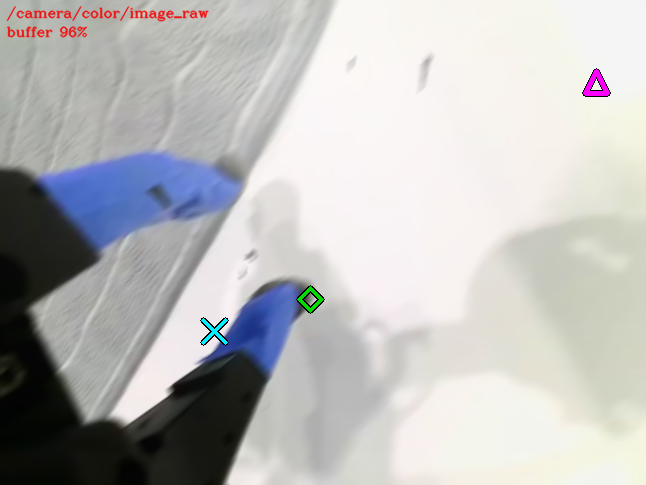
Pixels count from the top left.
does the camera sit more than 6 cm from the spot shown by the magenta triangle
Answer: yes
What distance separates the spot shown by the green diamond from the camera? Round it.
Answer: 17 cm
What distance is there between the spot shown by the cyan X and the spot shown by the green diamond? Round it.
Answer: 5 cm
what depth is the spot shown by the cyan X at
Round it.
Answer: 20 cm
